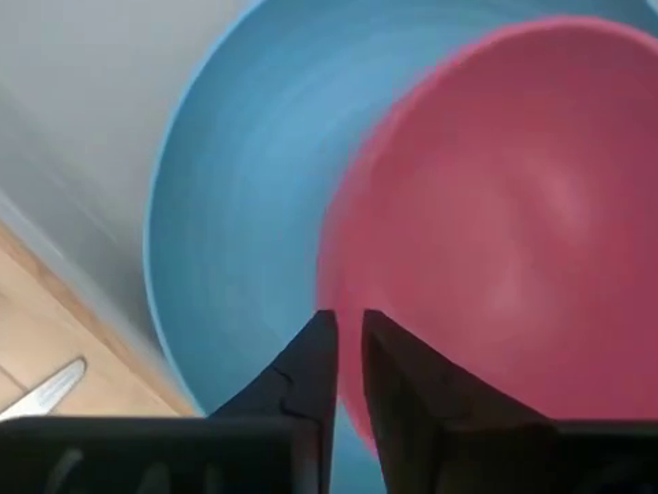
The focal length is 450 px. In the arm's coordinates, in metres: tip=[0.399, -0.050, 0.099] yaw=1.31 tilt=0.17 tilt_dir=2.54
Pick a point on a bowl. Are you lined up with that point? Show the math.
Bowl: at (524, 235)
Spot straight below the gripper: (316, 245)
Offset right in the picture ~ 0.085 m
Offset up in the picture ~ 0.009 m
Picture right, in the arm's axes = (cos(yaw), sin(yaw)) = (cos(1.31), sin(1.31)) = (0.258, 0.966)
Picture up, in the arm's axes = (-sin(yaw), cos(yaw)) = (-0.966, 0.258)
Move = offset right * picture right + offset up * picture up = 0.085 * (0.258, 0.966) + 0.009 * (-0.966, 0.258) = (0.013, 0.084) m
Goal = tip + move = (0.399, -0.050) + (0.013, 0.084) = (0.412, 0.034) m
Length of the move = sqrt(0.013**2 + 0.084**2) = 0.085 m
Lined up (within 0.02 m)? 0.085 >= 0.02, so no
